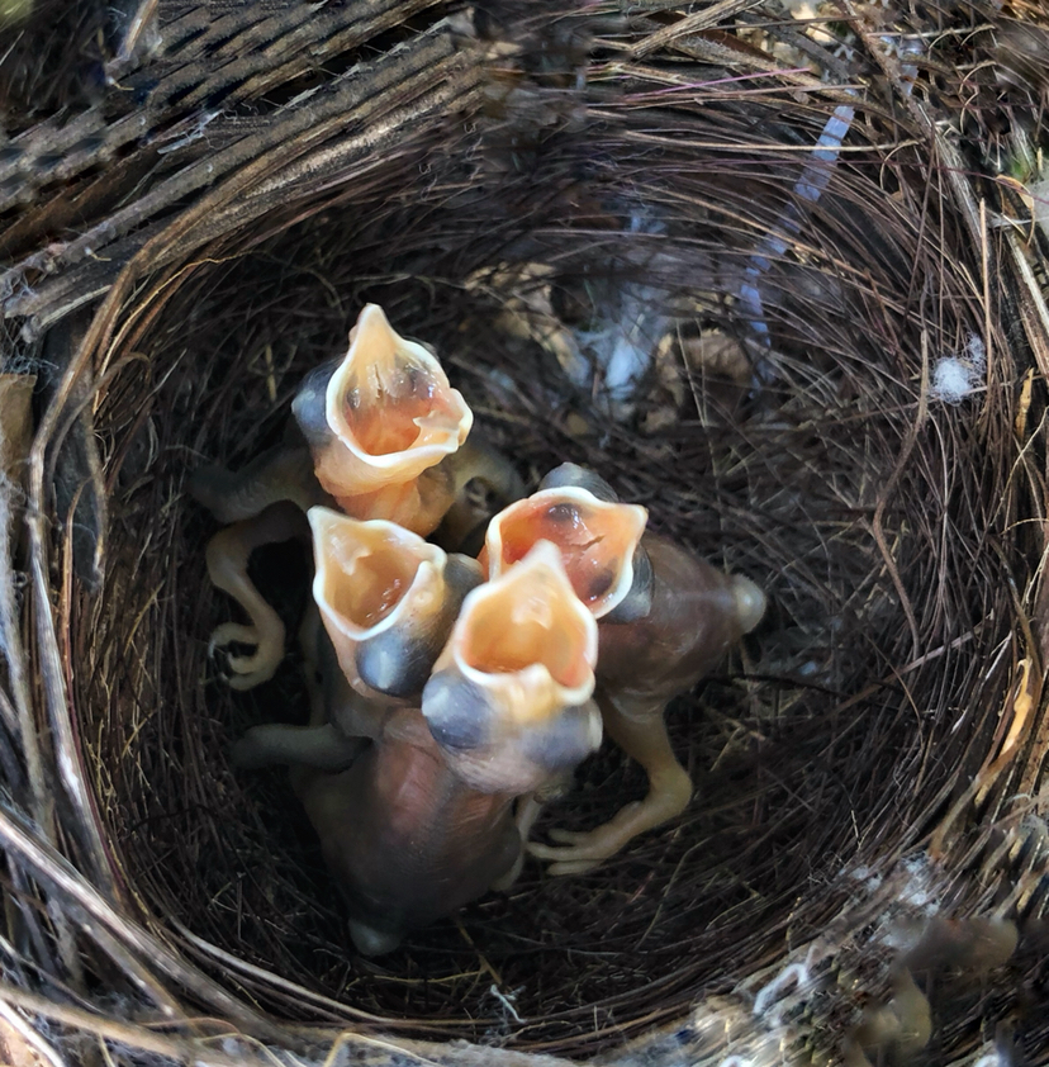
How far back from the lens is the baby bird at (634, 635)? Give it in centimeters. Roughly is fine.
Its depth is about 12 centimeters.
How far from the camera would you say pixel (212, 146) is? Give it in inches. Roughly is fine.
Roughly 4 inches.
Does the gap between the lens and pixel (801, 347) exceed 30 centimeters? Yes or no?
No
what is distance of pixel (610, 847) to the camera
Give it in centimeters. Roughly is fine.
Estimated at 12 centimeters.
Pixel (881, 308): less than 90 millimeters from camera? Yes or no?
No
